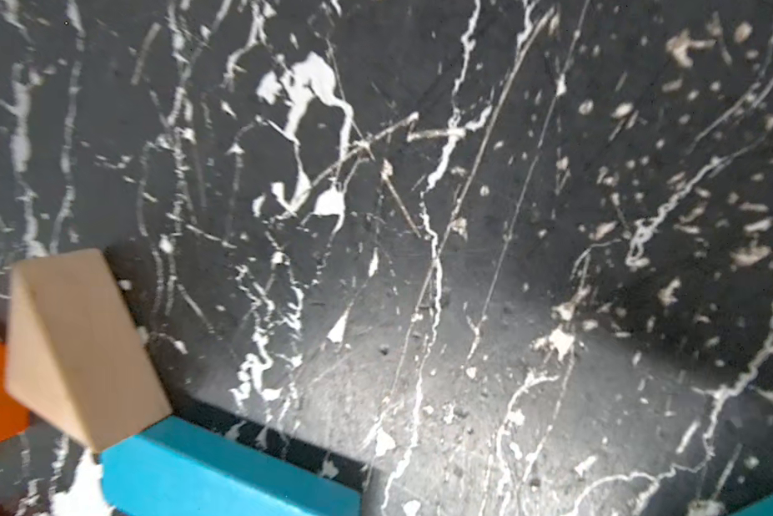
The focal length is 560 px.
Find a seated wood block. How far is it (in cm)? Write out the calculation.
Location: (82, 376)
Edge pixels: (28, 259), (109, 447)
Size in the image = √((109 - 28)² + (447 - 259)²) = 205 px
Physical size ≈ 5.8 cm
Distance = focal length · physical size / size in the image = 560 · 5.8 / 205 = 15.8 cm
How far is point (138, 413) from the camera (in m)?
0.178
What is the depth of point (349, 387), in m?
0.160
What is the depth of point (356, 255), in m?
0.153
